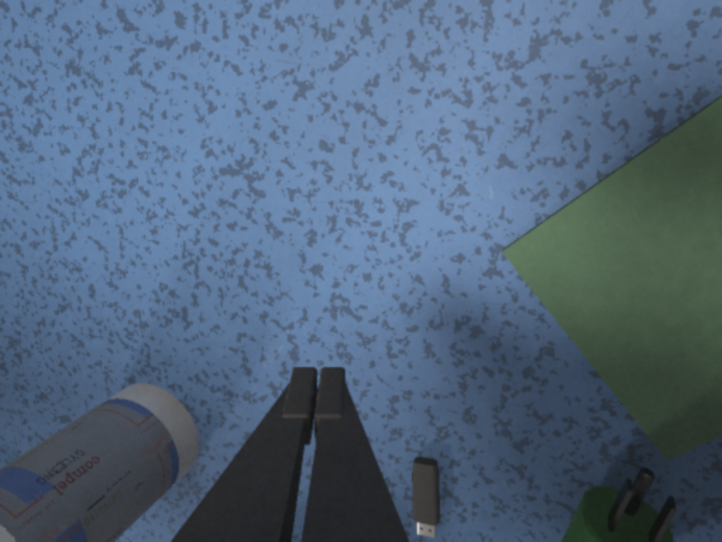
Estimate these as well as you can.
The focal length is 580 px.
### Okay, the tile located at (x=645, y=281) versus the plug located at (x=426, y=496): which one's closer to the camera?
the tile

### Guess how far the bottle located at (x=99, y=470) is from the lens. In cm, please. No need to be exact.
22 centimeters

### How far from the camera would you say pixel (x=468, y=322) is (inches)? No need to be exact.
8 inches

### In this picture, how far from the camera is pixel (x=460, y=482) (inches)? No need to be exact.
9 inches

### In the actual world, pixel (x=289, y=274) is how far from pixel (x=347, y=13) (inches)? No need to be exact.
4 inches

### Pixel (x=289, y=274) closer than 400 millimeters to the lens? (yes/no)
yes

